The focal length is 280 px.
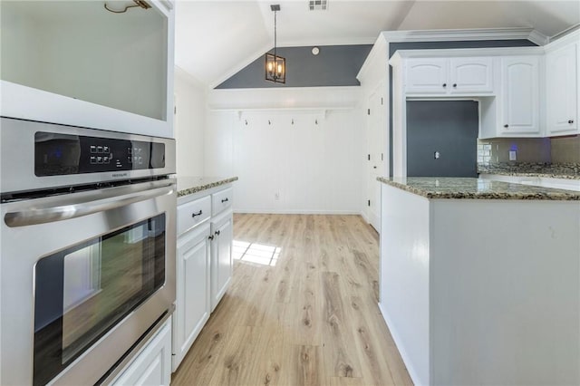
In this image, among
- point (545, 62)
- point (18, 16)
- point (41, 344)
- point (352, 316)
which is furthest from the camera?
point (545, 62)

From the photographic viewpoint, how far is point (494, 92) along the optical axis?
342cm

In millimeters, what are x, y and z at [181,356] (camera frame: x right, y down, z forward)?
(-543, 820, 1422)

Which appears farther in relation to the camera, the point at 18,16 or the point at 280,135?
the point at 280,135

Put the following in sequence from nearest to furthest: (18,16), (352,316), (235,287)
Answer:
(18,16) → (352,316) → (235,287)

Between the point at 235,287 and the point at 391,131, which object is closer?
the point at 235,287

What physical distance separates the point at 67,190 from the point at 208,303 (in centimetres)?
136

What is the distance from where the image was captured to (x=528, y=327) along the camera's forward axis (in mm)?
1146

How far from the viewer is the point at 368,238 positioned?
394cm

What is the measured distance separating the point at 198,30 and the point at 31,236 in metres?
4.30

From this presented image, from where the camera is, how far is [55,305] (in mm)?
602

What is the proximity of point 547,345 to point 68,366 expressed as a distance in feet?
5.37

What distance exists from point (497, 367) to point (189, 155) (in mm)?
5134

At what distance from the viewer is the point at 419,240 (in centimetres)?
129

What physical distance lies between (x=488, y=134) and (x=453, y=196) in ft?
10.4

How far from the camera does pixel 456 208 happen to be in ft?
3.79

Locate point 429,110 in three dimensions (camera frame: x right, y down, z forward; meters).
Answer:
(1.82, -1.08, 3.70)

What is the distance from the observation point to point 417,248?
4.32ft

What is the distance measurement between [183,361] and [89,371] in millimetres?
925

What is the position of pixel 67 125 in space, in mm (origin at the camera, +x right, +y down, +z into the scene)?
(-479, -145, 611)

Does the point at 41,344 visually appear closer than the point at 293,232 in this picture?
Yes

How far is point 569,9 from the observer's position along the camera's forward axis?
3033 millimetres

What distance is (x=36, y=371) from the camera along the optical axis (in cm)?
55
